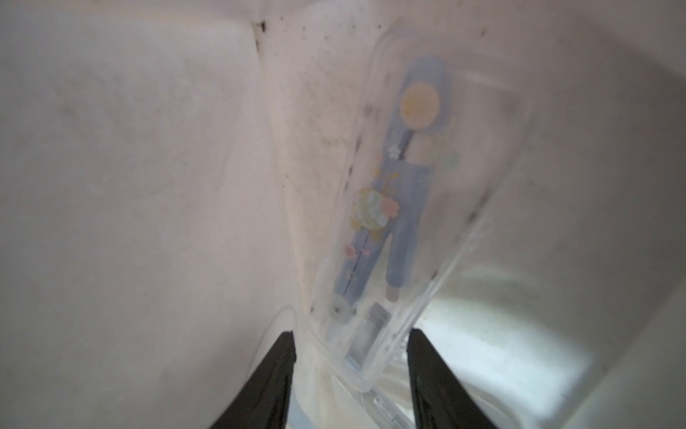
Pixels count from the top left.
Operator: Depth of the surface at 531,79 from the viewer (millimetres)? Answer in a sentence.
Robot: It's 71 mm away.
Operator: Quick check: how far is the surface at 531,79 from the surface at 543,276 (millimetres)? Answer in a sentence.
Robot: That's roughly 61 mm.
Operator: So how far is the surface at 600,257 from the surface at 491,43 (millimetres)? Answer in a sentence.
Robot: It's about 69 mm.
